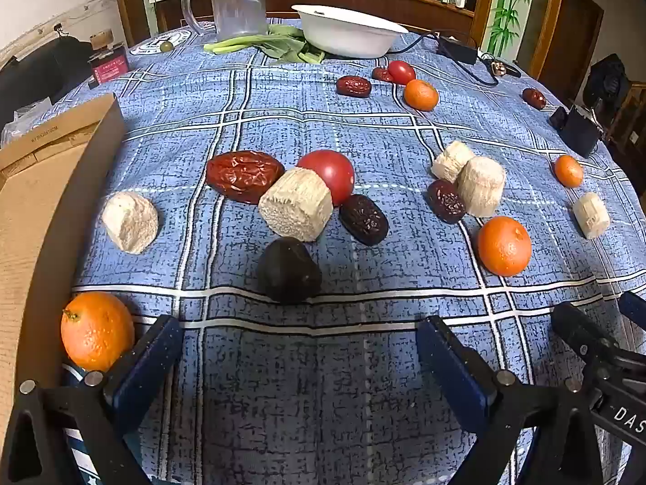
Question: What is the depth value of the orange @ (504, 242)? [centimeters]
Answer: Approximately 11.1cm.

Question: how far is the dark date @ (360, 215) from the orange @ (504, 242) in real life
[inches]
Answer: Roughly 3.0in in a straight line.

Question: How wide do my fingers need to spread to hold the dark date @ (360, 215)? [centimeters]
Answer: The dark date @ (360, 215): about 1.9cm.

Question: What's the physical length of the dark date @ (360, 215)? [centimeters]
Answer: around 2.6cm

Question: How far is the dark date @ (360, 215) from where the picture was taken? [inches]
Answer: 5.2in.

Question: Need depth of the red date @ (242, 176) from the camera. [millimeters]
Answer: Estimated at 140mm.

